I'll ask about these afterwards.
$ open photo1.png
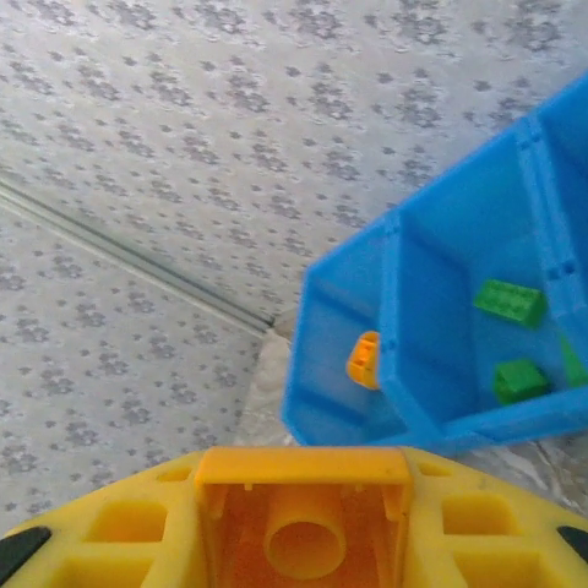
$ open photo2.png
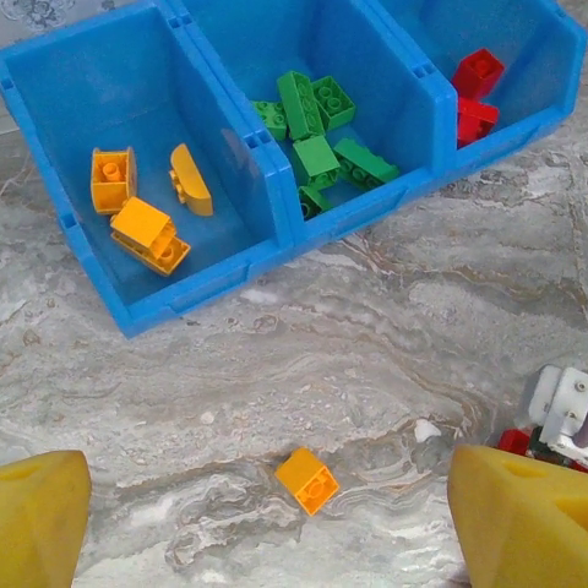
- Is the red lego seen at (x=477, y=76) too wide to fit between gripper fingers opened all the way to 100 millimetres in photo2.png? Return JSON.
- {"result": false}
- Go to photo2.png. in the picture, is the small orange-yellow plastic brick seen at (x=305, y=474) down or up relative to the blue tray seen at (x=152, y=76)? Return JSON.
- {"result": "down"}
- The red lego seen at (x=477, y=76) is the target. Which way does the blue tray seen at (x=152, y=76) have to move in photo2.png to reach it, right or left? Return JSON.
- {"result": "right"}
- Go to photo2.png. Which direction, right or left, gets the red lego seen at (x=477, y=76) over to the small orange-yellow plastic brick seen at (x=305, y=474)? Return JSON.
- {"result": "left"}
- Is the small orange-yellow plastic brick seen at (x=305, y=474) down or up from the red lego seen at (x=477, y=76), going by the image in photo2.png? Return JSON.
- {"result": "down"}
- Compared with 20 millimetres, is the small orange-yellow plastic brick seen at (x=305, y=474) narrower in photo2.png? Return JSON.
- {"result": false}
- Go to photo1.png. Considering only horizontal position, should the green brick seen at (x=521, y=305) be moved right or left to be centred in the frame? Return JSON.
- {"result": "left"}
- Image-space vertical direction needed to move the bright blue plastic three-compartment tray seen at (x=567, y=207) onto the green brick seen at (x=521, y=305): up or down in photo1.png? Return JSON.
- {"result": "down"}
